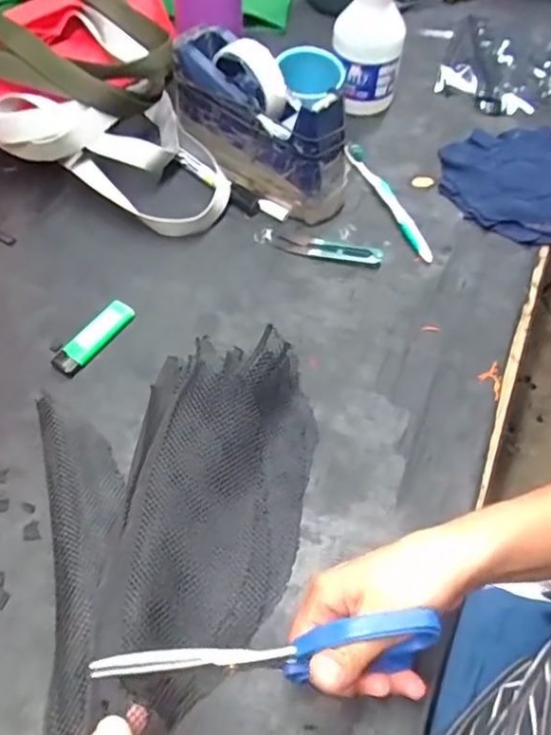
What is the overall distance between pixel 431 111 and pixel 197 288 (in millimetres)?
394

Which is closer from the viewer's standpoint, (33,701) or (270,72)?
(33,701)

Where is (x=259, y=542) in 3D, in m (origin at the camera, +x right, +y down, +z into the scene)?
(-0.012, 0.123, 0.425)

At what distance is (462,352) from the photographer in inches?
20.46

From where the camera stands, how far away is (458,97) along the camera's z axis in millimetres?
731

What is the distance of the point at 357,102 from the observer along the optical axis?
2.272ft

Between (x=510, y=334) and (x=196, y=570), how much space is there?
33.5 centimetres

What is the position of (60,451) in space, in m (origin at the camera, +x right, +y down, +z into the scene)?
(-0.164, 0.064, 0.455)

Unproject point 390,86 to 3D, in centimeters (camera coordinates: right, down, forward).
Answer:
(13.2, -32.5, 68.5)

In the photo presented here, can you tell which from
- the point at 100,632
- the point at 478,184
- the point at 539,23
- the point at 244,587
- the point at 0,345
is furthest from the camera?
the point at 539,23

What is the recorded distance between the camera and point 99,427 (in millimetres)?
472

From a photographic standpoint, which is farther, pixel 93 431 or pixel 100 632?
pixel 93 431

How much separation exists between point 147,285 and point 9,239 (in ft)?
0.496

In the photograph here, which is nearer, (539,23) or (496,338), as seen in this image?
(496,338)

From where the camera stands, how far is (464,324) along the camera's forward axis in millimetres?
538

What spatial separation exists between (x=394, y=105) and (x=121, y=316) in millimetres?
436

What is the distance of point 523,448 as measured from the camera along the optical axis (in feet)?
4.542

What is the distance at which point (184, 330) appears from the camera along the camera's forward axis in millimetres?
528

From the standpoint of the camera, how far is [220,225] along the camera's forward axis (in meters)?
0.601

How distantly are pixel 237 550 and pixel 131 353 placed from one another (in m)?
0.195

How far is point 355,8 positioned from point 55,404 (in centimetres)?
50.1

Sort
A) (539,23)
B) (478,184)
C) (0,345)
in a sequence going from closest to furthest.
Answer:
(0,345)
(478,184)
(539,23)

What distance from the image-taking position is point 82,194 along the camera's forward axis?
0.592 m
